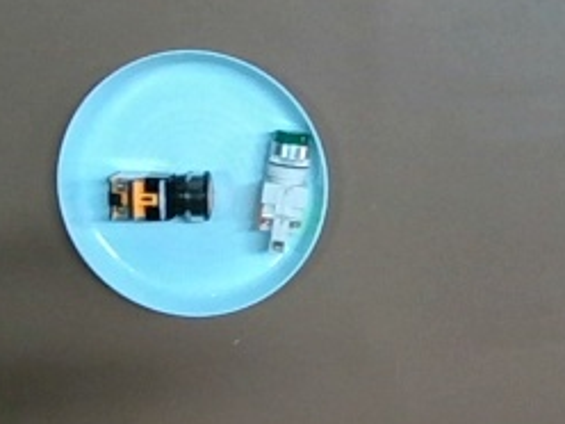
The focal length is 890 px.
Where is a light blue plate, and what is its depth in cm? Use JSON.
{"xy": [187, 110], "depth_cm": 60.9}
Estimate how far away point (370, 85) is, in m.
0.61
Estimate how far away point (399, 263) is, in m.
0.64
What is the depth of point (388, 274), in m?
0.64
